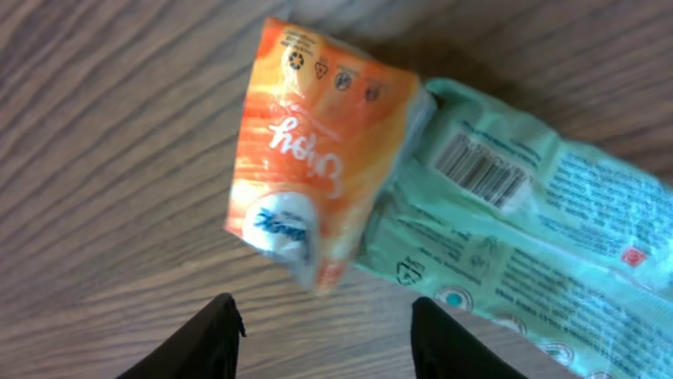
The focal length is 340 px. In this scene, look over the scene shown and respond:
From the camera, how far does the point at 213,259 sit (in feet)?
0.546

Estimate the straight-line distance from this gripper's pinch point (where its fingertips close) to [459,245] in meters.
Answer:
0.051

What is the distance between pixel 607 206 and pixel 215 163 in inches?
5.61

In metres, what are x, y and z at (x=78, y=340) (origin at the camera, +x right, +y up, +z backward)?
(-0.163, -0.097, -0.215)

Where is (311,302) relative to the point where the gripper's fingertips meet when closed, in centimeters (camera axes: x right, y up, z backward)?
(-1.1, -2.2, -7.3)

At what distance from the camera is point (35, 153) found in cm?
15.6

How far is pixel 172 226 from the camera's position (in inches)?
6.37

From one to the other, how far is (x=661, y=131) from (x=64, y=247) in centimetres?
26.5

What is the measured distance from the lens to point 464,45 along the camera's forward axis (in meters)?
0.109

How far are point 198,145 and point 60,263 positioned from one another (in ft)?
0.396

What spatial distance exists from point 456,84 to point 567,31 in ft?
0.117

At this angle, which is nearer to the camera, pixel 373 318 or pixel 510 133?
pixel 510 133

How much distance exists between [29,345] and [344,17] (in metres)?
0.286

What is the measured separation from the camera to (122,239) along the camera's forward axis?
0.171 m

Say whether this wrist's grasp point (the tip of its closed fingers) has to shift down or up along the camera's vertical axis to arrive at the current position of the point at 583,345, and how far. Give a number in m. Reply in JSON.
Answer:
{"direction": "down", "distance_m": 0.018}

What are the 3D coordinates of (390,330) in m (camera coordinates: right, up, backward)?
(0.028, -0.070, -0.168)

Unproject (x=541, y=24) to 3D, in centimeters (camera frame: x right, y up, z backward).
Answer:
(6.4, 5.0, -10.3)

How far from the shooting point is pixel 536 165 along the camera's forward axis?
0.352 feet

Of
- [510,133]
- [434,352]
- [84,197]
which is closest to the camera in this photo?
[434,352]

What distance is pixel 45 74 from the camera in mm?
138

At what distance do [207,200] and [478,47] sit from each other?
0.123 metres

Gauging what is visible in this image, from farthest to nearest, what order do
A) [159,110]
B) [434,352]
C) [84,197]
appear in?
1. [84,197]
2. [159,110]
3. [434,352]

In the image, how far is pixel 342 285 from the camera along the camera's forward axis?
0.527 feet

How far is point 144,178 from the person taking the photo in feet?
0.501

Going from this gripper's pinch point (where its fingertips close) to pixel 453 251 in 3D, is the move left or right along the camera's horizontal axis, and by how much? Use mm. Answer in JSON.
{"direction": "right", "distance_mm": 42}

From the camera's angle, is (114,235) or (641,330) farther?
(114,235)

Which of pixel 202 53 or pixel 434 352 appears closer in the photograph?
pixel 434 352
